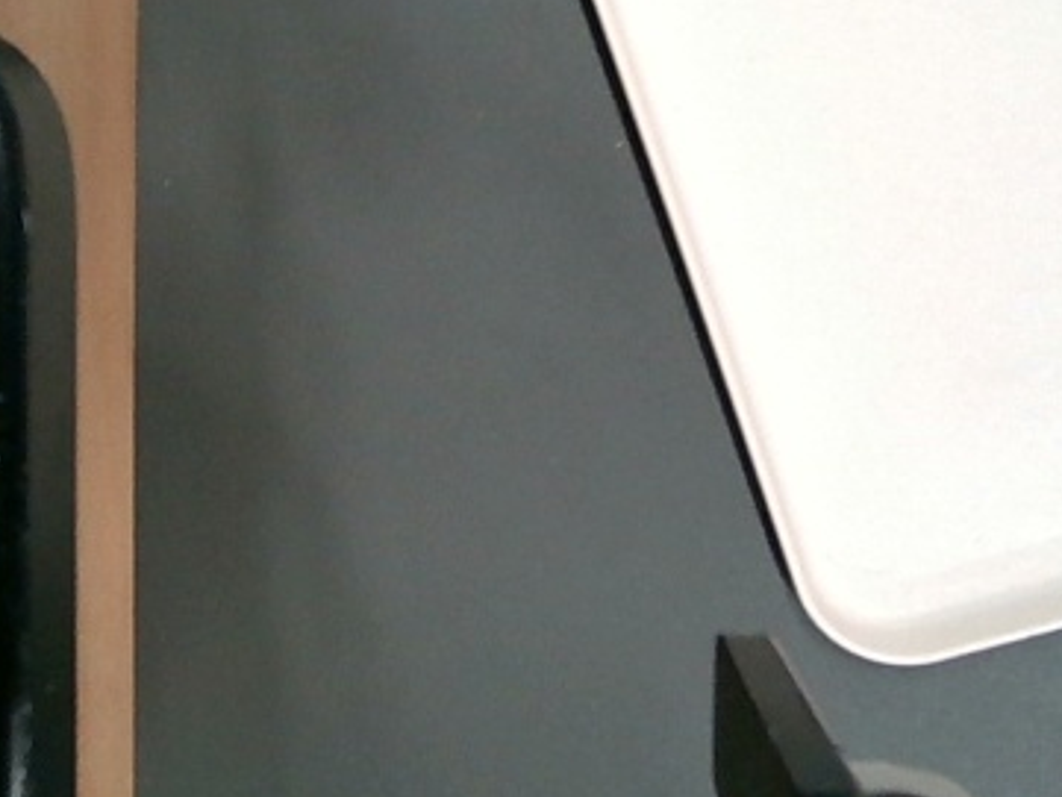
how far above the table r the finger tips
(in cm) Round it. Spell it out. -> twenty-four centimetres
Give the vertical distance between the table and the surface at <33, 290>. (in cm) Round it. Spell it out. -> twenty-seven centimetres
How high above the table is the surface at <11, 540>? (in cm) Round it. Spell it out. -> twenty-eight centimetres
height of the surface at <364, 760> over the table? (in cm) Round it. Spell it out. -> zero centimetres
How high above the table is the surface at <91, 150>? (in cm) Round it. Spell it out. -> eighteen centimetres
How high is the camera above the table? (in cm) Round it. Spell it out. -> thirty-eight centimetres
